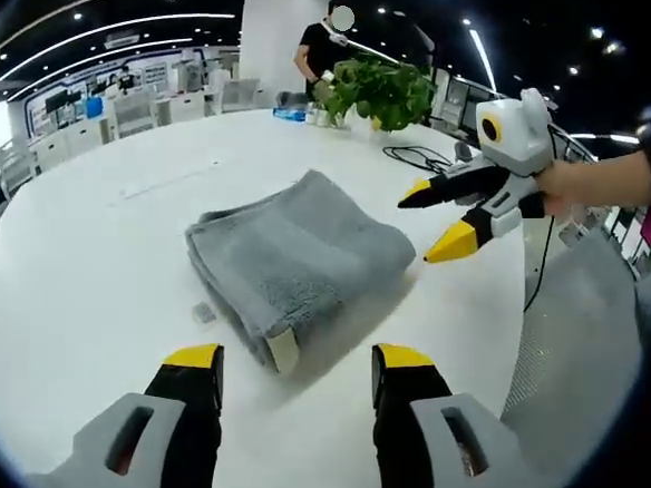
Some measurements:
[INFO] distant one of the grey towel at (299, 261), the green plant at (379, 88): The green plant.
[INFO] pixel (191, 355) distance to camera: 80 mm.
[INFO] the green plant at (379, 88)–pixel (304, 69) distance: 1158 mm.
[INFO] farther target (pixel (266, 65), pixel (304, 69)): Pixel (266, 65).
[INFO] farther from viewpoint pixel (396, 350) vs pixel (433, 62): Pixel (433, 62).
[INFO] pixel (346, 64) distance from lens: 632 mm.
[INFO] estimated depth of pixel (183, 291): 196 mm.
